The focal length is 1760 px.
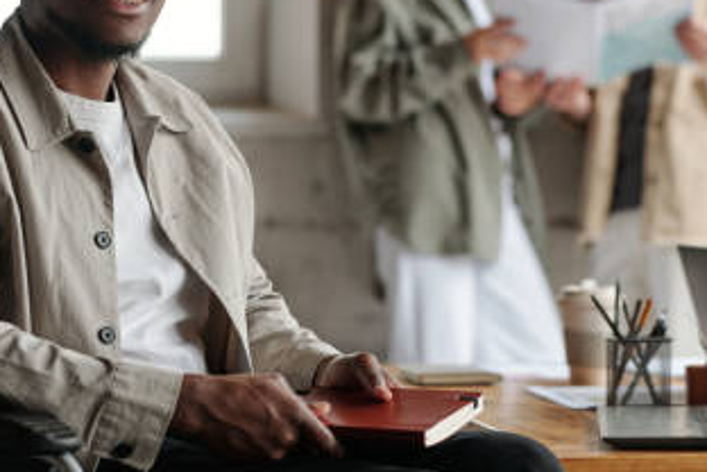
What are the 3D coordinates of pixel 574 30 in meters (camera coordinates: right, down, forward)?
(0.45, -0.42, 3.56)

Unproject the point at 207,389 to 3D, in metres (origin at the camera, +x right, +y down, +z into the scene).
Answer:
(-0.15, 0.16, 1.83)

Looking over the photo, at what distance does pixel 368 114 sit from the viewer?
12.8 ft

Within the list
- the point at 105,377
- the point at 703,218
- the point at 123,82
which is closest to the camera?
the point at 105,377

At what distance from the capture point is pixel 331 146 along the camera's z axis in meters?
4.22

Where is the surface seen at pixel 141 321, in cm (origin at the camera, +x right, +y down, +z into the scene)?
(-25, 10, 203)

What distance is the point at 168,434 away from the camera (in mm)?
2029

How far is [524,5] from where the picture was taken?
3.59 meters

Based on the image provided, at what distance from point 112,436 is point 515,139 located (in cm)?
240

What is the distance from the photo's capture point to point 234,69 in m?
4.47

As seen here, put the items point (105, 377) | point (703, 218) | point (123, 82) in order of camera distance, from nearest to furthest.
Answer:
point (105, 377) < point (123, 82) < point (703, 218)

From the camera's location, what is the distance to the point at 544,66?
3689mm

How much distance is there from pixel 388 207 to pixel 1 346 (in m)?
2.22

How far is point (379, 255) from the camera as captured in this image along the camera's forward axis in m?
4.01

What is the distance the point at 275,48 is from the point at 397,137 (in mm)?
616

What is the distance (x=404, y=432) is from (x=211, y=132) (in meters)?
0.58

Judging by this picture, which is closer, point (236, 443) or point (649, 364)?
point (236, 443)

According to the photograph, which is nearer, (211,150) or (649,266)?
(211,150)

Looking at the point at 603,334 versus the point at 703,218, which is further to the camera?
the point at 703,218

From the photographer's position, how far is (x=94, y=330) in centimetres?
194

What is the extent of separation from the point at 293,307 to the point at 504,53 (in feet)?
3.07

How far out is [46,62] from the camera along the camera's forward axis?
2087 millimetres

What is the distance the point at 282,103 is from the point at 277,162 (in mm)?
230
